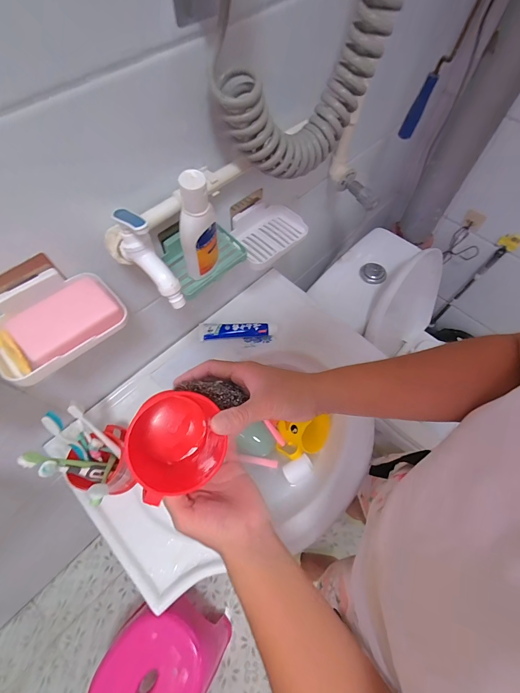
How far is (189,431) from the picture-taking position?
1.168 feet

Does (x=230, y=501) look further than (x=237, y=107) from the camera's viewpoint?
No

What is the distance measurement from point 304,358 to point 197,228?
39.5 cm

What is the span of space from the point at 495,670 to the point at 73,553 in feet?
4.611

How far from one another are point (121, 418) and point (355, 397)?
19.43 inches

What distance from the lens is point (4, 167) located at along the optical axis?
1.244ft

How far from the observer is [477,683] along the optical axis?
16.5 centimetres

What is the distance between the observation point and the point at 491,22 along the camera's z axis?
65.6cm

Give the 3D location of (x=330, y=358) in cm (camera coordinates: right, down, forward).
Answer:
(15.5, 2.8, 69.3)

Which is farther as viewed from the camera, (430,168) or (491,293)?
(491,293)

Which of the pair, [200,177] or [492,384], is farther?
[200,177]

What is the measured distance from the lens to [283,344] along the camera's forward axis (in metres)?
0.699

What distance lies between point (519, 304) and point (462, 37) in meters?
0.910

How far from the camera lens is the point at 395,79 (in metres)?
0.636

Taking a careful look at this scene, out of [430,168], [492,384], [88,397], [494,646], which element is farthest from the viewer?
[430,168]

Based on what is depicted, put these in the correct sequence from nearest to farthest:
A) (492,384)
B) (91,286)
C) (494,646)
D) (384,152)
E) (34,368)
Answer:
1. (494,646)
2. (492,384)
3. (34,368)
4. (91,286)
5. (384,152)

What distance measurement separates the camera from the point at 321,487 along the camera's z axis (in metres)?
0.595

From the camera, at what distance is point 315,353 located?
69.7 centimetres

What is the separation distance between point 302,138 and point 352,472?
57.2 centimetres

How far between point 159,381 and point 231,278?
27.2cm

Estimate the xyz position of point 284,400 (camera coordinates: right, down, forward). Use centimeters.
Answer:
(2.3, 5.1, 29.2)

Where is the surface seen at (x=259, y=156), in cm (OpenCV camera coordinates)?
(0.0, -25.6, 42.4)

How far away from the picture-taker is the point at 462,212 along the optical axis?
107.7cm
